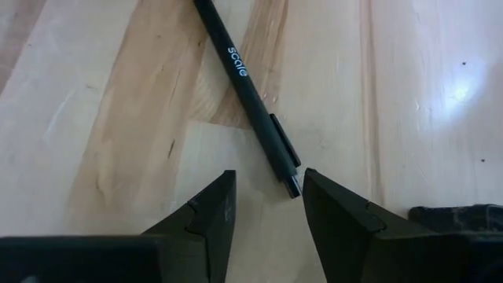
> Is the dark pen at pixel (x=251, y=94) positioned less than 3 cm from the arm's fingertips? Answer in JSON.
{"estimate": false}
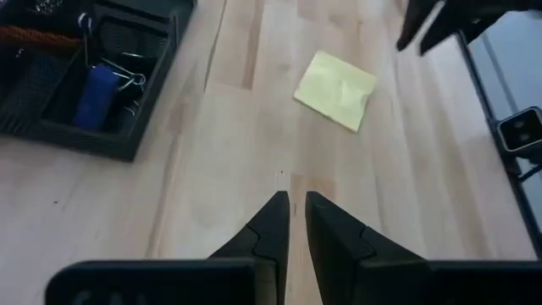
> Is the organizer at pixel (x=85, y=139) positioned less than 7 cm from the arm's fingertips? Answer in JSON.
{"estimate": false}
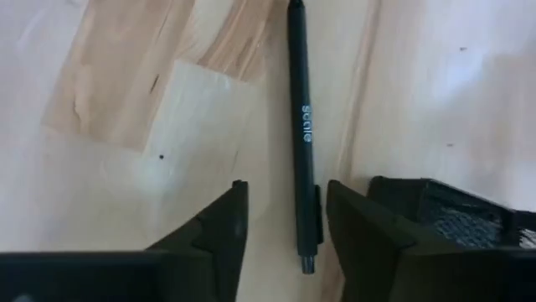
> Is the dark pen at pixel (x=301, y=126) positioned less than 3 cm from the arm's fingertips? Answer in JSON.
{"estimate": false}
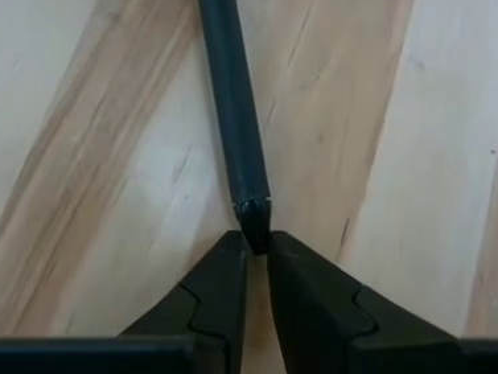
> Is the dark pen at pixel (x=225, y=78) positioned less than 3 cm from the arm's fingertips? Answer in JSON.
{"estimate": false}
